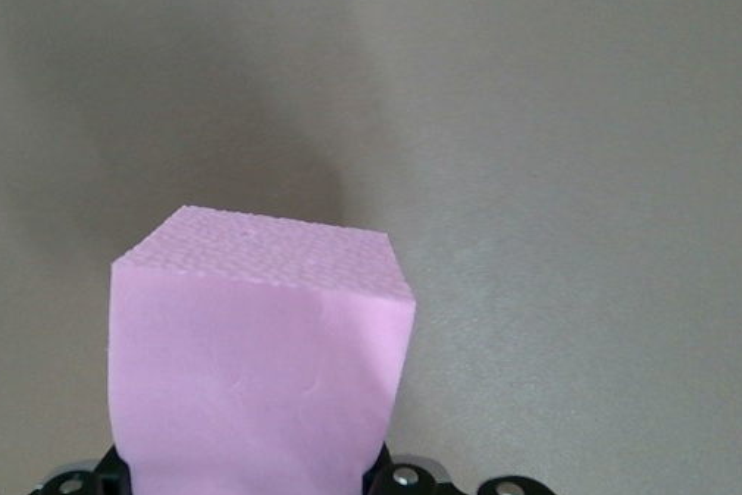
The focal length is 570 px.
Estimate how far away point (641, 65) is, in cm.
20.2
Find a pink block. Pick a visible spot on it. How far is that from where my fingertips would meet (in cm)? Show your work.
Where the fingertips would meet: pixel (255, 426), depth ≈ 16.4 cm
Pink block: pixel (262, 328), depth ≈ 11.0 cm
Forward = object depth − fingertip depth = 11.0 − 16.4 = -5.4 cm
Right of the fingertips ≈ 0.5 cm
Down from the fingertips ≈ -3.9 cm
Distance = √(forward² + right² + down²) = √((-5.4)² + 0.5² + (-3.9)²) = 6.7 cm
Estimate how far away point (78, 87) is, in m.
0.218
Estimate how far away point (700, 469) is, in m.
0.217
